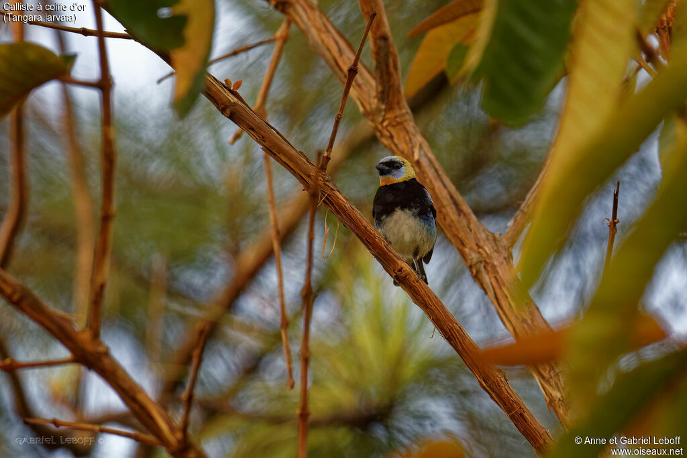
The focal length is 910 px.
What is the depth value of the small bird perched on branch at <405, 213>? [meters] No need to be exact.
0.83 meters, roughly.
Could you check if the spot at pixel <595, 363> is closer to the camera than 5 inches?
No.
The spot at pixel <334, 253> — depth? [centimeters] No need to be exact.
It's about 79 centimeters away.
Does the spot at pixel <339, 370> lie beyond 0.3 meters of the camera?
Yes.
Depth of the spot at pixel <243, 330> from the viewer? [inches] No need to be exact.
Its depth is about 32 inches.
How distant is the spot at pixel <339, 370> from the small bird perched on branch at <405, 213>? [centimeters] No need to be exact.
Around 18 centimeters, point to point.
